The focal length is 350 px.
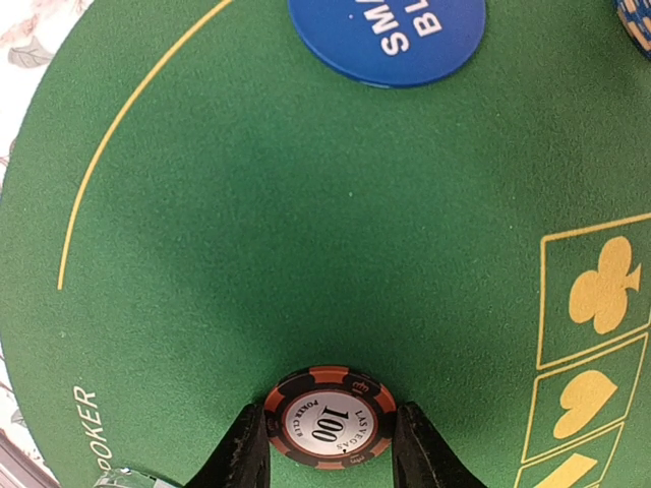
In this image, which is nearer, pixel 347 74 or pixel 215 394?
pixel 347 74

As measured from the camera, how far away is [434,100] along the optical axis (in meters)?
0.075

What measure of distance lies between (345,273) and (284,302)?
0.017 meters

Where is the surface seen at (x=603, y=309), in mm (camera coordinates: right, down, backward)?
(89, 22, -85)

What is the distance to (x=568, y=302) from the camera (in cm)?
8.5

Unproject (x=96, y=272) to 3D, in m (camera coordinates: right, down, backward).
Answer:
(-0.067, 0.009, -0.086)

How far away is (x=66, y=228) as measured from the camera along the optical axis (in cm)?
8.3

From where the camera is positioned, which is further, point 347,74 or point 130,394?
point 130,394

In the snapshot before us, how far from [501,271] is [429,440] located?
1.83 inches

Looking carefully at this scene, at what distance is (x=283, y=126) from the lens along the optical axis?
0.077 meters

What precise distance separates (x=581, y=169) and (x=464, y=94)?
0.041m

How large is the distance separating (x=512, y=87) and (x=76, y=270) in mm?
132

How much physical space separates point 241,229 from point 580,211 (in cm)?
9.2

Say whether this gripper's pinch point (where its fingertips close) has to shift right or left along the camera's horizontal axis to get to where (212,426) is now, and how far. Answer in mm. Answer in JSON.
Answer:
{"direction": "left", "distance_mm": 38}

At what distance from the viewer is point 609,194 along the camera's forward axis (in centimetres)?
7.8

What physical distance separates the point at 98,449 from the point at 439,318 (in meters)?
0.139

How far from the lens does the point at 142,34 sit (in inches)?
2.84

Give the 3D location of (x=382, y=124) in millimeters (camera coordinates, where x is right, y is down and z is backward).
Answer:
(13, -27, -77)

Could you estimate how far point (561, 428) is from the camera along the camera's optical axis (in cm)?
9.5

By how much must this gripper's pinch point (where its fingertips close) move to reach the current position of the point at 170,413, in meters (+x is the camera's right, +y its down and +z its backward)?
(-0.052, 0.003, -0.002)

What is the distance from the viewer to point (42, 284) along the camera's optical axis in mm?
87

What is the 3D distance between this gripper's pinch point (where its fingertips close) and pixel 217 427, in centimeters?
3.7

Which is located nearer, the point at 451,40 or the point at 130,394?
the point at 451,40

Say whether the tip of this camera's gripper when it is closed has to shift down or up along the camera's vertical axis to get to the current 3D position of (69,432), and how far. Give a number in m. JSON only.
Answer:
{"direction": "down", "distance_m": 0.027}

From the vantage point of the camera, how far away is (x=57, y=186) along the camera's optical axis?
81 mm
